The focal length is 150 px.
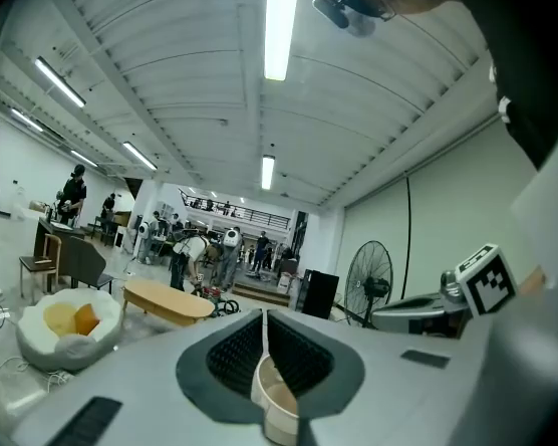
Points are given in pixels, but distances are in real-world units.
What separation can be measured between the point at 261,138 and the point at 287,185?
1.619 meters

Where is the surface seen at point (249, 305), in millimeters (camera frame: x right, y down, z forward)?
(-589, 1715, 2820)

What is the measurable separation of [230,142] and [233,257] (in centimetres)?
251.3

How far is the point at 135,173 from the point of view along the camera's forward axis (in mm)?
3685

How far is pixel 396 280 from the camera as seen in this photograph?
62.94 inches

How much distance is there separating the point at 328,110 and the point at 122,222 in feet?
20.296

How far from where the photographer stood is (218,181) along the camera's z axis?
4245 millimetres

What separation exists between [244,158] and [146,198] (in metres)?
3.762

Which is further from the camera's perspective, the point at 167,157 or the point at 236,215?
the point at 236,215

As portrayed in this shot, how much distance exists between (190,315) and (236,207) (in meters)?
4.902

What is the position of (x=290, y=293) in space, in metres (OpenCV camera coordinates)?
(0.325, 1.837, 3.702)

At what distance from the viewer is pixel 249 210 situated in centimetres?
574.0

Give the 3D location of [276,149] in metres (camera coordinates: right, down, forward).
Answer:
(-0.027, -1.292, 2.521)

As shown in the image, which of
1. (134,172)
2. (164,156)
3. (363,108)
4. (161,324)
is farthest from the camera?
(134,172)

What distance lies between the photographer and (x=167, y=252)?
1.836 meters

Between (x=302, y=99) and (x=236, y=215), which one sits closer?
(x=302, y=99)

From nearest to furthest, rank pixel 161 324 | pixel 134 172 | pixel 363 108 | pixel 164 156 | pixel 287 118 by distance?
1. pixel 161 324
2. pixel 363 108
3. pixel 287 118
4. pixel 164 156
5. pixel 134 172

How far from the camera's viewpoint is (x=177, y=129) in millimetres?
2170

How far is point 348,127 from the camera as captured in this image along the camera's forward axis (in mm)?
1763

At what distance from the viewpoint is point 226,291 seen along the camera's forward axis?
329.4 cm

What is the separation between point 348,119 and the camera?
1643 mm

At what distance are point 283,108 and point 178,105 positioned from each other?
61.55 inches

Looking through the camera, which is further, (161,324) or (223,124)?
(223,124)
